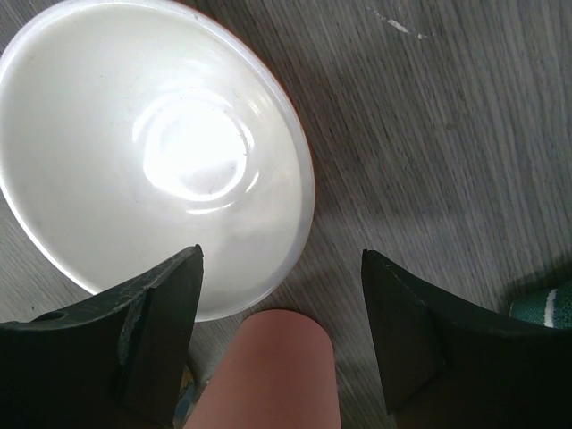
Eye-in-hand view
Along the approach direction, how far must the gripper still advance to reach the cream bowl near (152, 152)? 0.044 m
Looking at the image, how far left or right of the fingertips is the pink cup near (269, 375)? 0.005 m to the left
Camera view: the cream bowl near (152, 152) left or right of the gripper? Left
